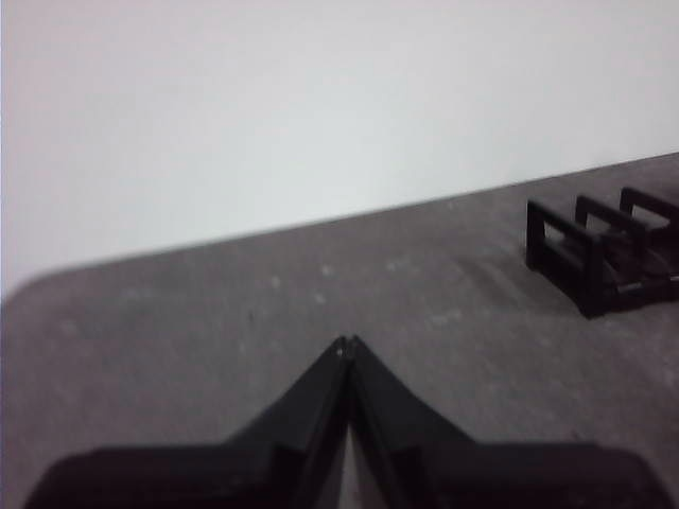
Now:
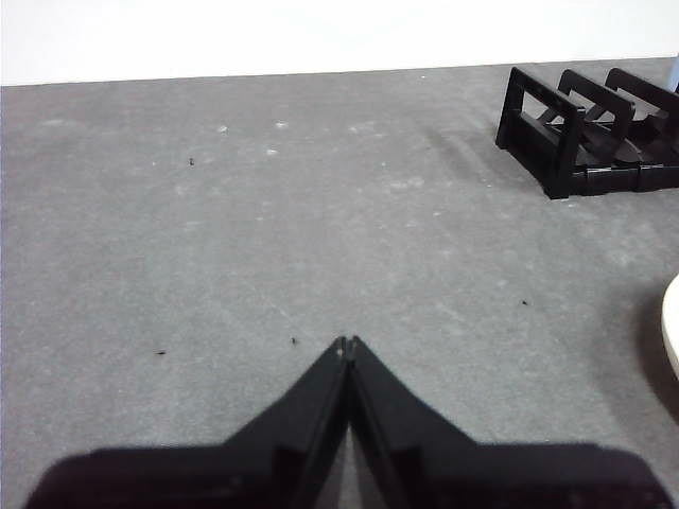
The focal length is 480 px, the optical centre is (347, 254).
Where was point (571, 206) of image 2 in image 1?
[608, 324]
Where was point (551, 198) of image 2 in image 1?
[588, 318]
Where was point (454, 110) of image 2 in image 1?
[483, 236]
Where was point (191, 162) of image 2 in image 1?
[250, 318]
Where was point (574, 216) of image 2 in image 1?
[613, 336]
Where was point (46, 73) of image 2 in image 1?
[123, 248]
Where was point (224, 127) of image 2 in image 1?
[277, 280]
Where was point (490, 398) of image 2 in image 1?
out of view
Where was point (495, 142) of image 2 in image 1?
[526, 264]
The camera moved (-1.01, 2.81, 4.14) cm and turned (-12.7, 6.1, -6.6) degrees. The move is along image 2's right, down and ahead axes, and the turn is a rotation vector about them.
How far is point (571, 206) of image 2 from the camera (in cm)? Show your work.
Match in image 1: (608, 324)
Lens distortion: small
Without the rotation = (608, 324) rotated by (12.7, -6.1, 6.6) degrees = (539, 241)
Shift in y = 241 - 206 = 35 px
Pixels from centre = 241 - 254 = -13 px
Depth = (focal length × move down - pixels from centre × move ahead) / shift = (480 × 2.81 - (-13) × 4.14) / 35 = (1348.8 - (-53.82)) / 35 = 1402.62 / 35 = 40.1 cm
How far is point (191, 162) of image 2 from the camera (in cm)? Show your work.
Match in image 1: (250, 318)
Lens distortion: small
Without the rotation = (250, 318) rotated by (12.7, -6.1, 6.6) degrees = (195, 197)
Shift in y = 197 - 162 = 35 px
Pixels from centre = 197 - 254 = -57 px
Depth = (focal length × move down - pixels from centre × move ahead) / shift = (480 × 2.81 - (-57) × 4.14) / 35 = (1348.8 - (-235.98)) / 35 = 1584.78 / 35 = 45.3 cm
